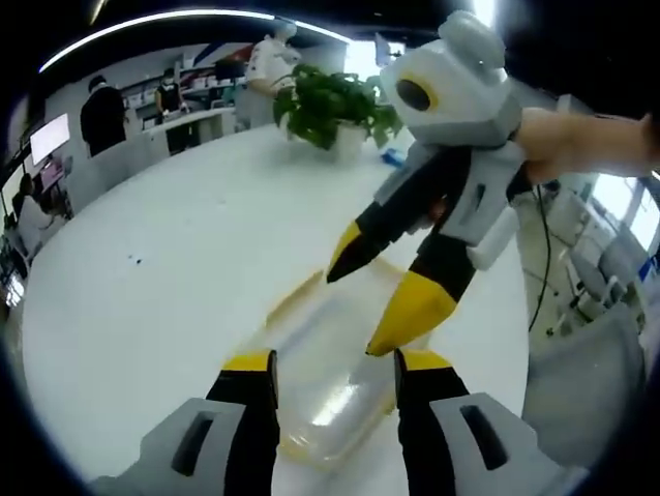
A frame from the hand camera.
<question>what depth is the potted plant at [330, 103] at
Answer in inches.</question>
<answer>The depth is 17.5 inches.</answer>
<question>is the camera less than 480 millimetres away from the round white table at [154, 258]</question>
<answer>yes</answer>
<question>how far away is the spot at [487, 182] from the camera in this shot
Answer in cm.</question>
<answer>Looks like 8.3 centimetres.</answer>
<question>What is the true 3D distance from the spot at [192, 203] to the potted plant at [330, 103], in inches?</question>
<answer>Best guess: 15.4 inches.</answer>
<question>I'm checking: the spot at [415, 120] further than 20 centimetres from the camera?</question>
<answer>no</answer>
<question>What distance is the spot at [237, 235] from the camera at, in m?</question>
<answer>Its depth is about 0.331 metres.</answer>
